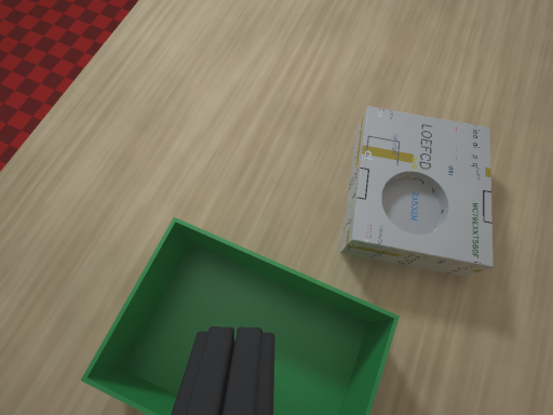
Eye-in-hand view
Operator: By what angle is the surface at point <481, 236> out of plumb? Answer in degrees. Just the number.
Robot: 90
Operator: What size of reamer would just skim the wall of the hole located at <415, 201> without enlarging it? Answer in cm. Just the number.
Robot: 4.1
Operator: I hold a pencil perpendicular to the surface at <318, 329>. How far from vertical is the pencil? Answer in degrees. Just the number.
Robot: 0
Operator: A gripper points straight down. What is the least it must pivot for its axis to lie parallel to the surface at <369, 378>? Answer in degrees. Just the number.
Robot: 0
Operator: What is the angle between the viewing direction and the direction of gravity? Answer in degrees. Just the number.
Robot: 20
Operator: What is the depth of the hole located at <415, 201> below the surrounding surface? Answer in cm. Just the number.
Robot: 1.1
